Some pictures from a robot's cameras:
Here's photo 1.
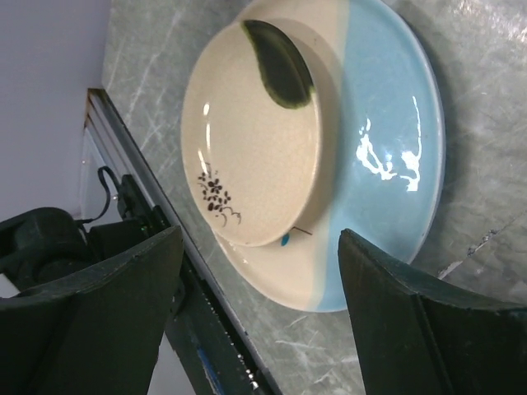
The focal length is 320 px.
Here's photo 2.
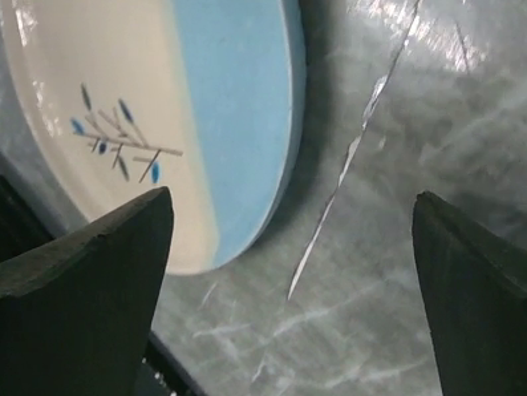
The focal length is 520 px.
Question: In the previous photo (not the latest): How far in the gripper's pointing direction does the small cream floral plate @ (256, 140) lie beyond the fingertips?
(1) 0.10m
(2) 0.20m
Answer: 1

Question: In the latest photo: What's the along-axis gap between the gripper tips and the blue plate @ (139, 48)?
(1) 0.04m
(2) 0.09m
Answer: 2

